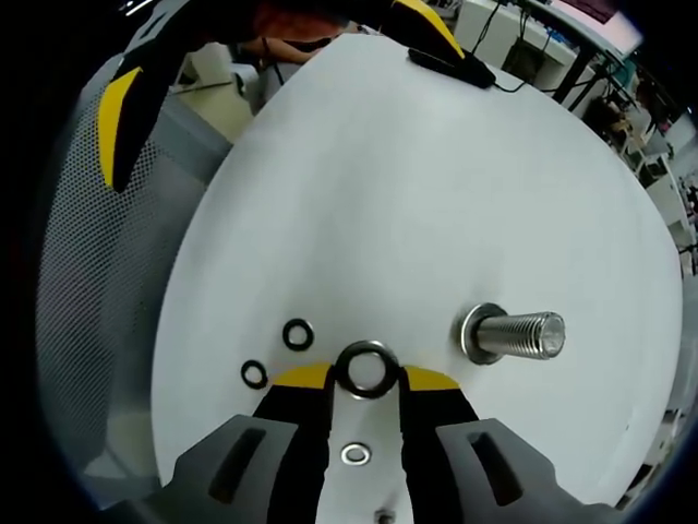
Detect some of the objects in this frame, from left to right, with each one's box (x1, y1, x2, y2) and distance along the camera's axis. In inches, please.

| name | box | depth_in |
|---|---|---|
| silver metal washer | [454, 302, 507, 365] | 4.4 |
| silver threaded bolt | [455, 303, 565, 365] | 3.9 |

